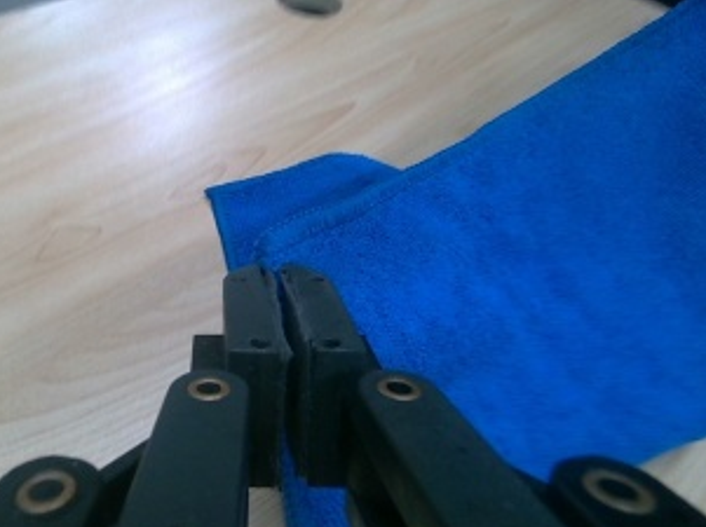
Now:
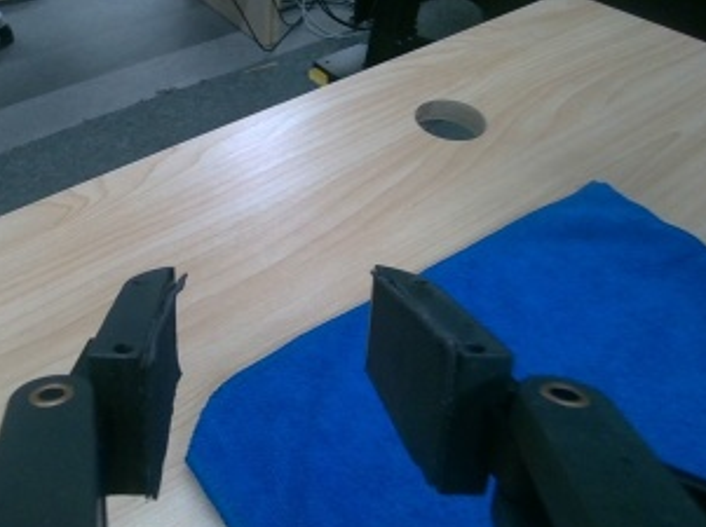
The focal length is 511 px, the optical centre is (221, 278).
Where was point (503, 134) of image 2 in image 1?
[356, 14]
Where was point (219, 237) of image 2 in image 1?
[66, 93]
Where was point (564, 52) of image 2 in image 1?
out of view
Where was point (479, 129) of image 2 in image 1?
[334, 7]
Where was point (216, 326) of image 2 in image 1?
[56, 170]
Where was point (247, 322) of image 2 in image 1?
[88, 166]
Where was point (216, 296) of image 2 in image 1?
[59, 144]
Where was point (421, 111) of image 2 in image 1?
out of view
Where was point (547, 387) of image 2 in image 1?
on the gripper
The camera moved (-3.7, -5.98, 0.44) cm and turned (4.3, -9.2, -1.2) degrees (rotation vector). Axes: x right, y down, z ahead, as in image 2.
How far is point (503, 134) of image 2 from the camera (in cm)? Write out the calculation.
In image 1: (356, 14)
Lens distortion: small
With the camera's turn undone = (356, 14) rotated by (-4.3, 9.2, 1.2) degrees = (447, 51)
Parallax in y = 51 - 134 = -83 px
Pixels from centre = 51 - 278 = -227 px
Depth = (focal length * move down - pixels from centre * move ahead) / parallax = (511 * (-5.98) - (-227) * 0.44) / (-83) = (-3055.78 - (-99.88)) / (-83) = -2955.9 / (-83) = 35.6 cm
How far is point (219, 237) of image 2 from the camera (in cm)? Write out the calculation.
In image 1: (66, 93)
Lens distortion: small
With the camera's turn undone = (66, 93) rotated by (-4.3, 9.2, 1.2) degrees = (158, 139)
Parallax in y = 139 - 237 = -98 px
Pixels from centre = 139 - 278 = -139 px
Depth = (focal length * move down - pixels from centre * move ahead) / parallax = (511 * (-5.98) - (-139) * 0.44) / (-98) = (-3055.78 - (-61.16)) / (-98) = -2994.62 / (-98) = 30.6 cm
